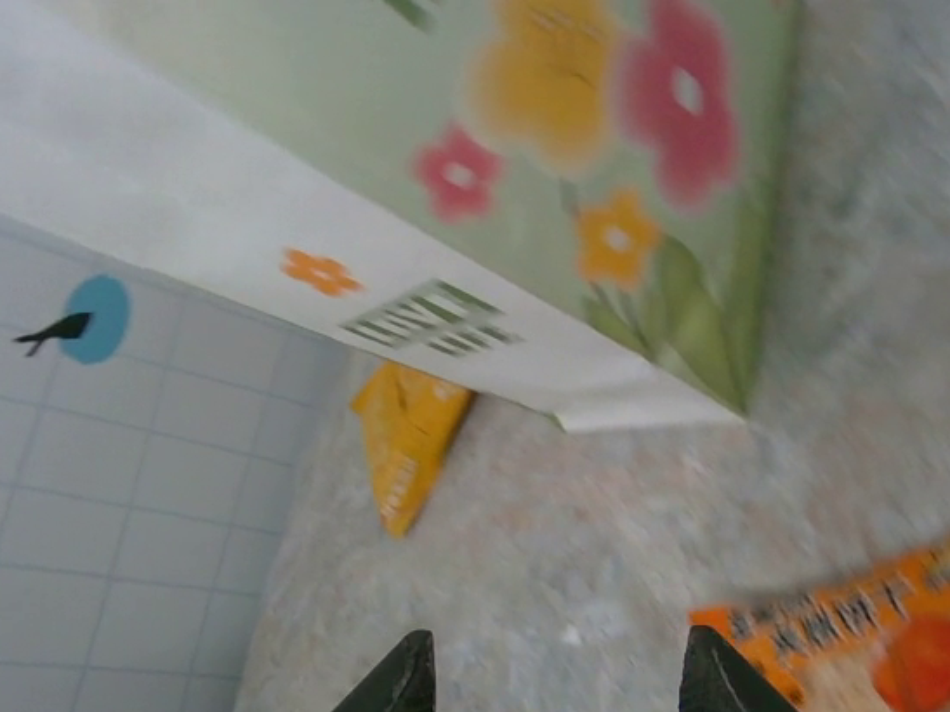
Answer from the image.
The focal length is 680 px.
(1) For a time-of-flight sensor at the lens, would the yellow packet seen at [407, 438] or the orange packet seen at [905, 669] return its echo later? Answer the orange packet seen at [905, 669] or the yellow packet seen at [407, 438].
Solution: The yellow packet
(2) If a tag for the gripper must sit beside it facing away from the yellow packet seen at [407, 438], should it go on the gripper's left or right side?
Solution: Right
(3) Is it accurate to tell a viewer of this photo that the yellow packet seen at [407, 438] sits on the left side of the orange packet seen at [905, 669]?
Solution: Yes
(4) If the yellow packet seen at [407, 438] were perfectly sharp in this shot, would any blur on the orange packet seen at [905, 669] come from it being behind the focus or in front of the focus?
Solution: In front of the focus
